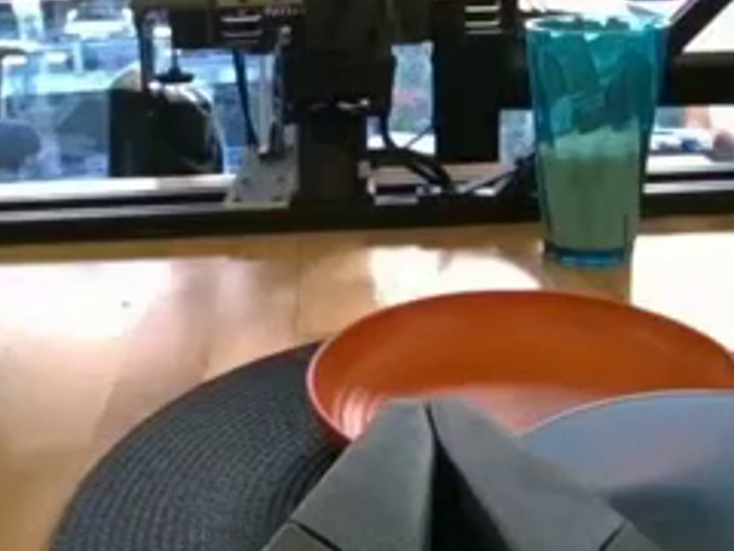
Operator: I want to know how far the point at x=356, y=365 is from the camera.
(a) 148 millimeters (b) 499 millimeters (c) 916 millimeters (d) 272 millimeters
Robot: (b) 499 millimeters
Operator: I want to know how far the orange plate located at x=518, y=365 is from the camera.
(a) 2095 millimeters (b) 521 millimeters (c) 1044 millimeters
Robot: (b) 521 millimeters
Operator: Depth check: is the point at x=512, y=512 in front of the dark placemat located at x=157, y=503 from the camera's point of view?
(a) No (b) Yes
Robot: (b) Yes
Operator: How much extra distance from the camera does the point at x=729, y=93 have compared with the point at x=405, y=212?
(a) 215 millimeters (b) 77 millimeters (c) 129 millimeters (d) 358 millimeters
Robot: (a) 215 millimeters
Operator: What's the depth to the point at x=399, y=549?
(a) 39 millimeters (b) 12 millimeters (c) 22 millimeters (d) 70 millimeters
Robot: (d) 70 millimeters
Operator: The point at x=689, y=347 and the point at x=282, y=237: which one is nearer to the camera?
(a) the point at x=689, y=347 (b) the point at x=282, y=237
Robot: (a) the point at x=689, y=347
